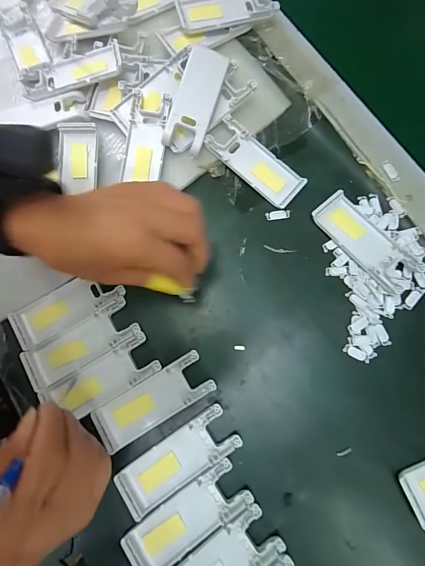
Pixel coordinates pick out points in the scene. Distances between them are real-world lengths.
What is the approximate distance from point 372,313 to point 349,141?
174 mm

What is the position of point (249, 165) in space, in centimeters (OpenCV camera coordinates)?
(3.7, -11.9, 33.1)

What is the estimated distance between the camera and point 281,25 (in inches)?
13.89

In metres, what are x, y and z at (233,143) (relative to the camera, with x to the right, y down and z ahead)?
(0.021, -0.143, 0.332)

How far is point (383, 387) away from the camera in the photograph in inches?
11.80

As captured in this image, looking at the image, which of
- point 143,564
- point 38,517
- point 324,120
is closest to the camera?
point 38,517

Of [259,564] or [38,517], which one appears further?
[259,564]

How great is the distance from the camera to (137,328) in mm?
308

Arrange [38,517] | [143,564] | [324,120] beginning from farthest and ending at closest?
[324,120]
[143,564]
[38,517]

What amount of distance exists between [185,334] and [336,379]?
0.466 ft

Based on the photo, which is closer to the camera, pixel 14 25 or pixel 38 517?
pixel 38 517

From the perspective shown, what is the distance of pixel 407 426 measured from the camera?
0.963 feet

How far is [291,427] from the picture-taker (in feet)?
0.98

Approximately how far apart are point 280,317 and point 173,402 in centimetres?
12.5

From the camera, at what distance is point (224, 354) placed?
31.2 cm

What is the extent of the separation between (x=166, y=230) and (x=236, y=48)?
9.98 inches

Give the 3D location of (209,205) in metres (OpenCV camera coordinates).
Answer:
(-0.003, -0.079, 0.333)

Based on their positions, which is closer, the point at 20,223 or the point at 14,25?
the point at 20,223

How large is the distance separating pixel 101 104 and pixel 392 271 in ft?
1.13

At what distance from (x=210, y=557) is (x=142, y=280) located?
0.23m

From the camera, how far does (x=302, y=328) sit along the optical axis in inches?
12.28

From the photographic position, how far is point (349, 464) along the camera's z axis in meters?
0.29

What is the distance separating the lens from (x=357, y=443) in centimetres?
29.5
